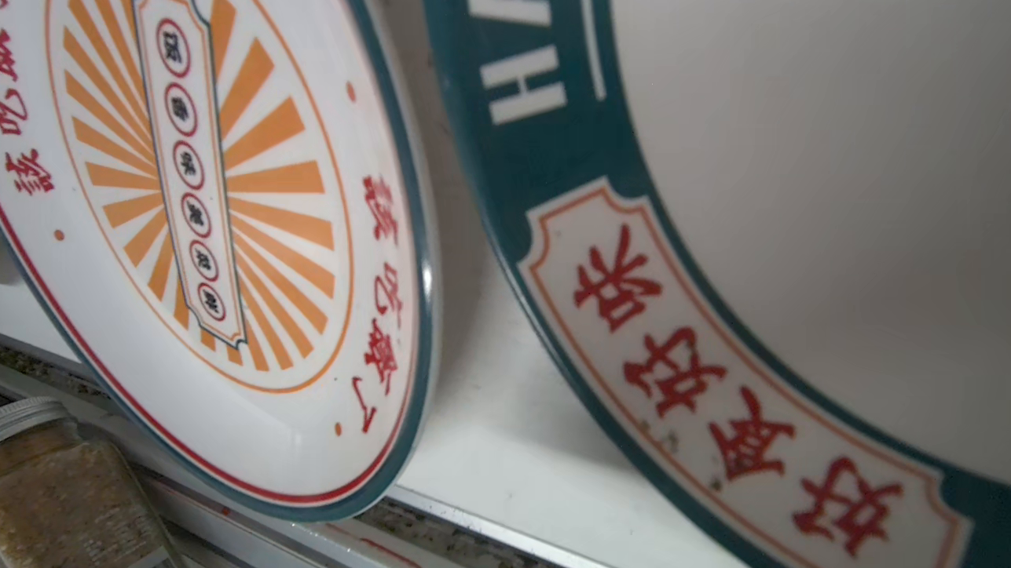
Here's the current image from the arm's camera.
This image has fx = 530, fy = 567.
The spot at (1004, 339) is 0.00 metres above the shelf.
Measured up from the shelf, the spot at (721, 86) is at 0.00 metres.
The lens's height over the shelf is 0.09 metres.
